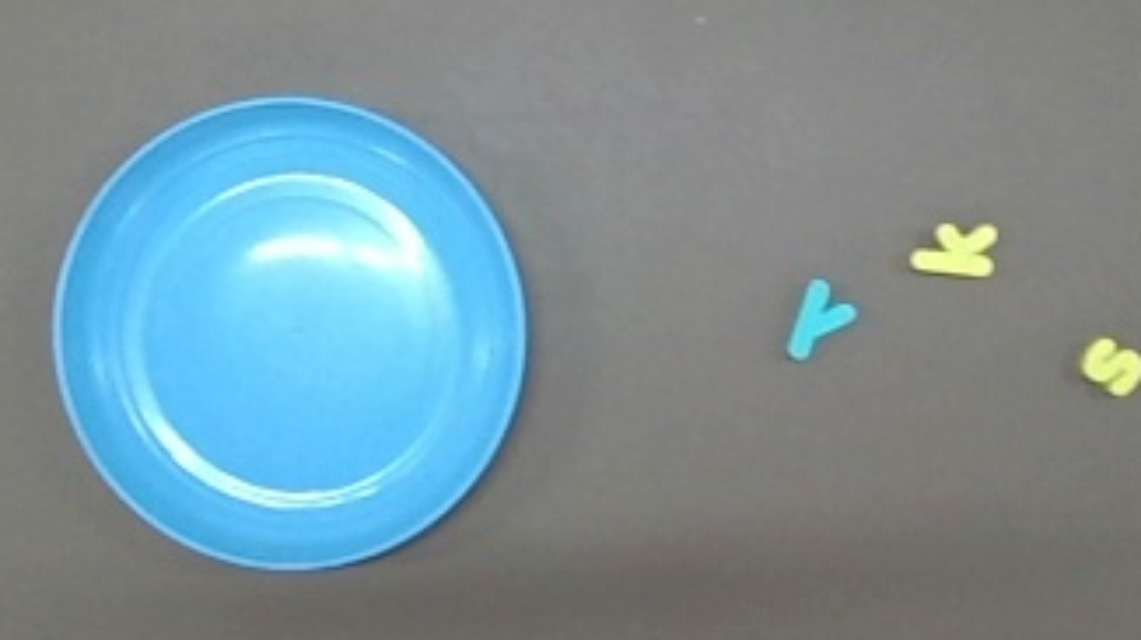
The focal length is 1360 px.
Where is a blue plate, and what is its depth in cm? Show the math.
Location: (295, 333)
Opposite edges: (54, 333), (526, 333)
Apparent span = 526 − 54 = 472 px
Actual span ≈ 20.0 cm
Distance = focal length × actual span ÷ apparent span = 1360 × 20.0 ÷ 472 = 57.6 cm
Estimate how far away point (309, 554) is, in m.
0.578
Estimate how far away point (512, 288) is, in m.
0.568
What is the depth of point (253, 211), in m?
0.582
